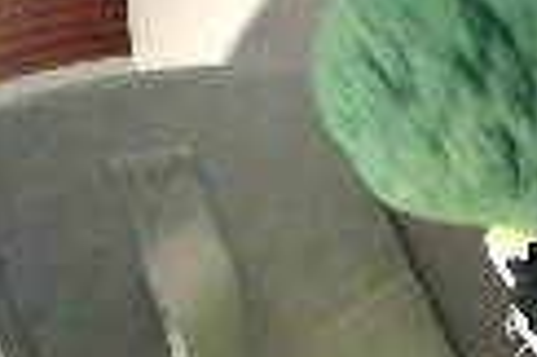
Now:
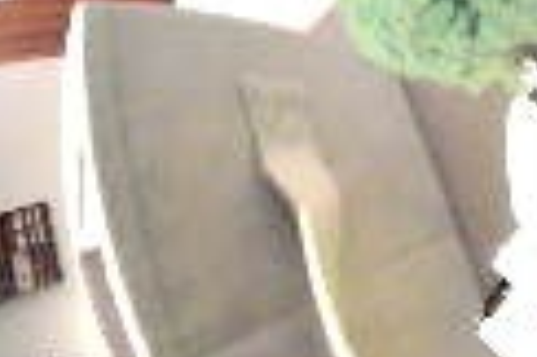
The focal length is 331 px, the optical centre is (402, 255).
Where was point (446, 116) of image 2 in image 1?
hidden
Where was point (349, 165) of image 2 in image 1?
[258, 223]
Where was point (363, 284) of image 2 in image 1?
out of view
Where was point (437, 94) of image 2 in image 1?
hidden
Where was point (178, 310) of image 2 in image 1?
out of view
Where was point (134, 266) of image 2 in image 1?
out of view
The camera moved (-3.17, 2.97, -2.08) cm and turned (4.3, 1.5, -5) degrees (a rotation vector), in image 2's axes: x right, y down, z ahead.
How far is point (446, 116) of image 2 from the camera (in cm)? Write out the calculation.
Same point in image 1: hidden, so can't triangulate
Depth ~ 17.7 cm
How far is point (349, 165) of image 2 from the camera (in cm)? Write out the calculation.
Same point in image 1: (258, 223)
Lens distortion: too large to triangulate
Depth ~ 13.2 cm
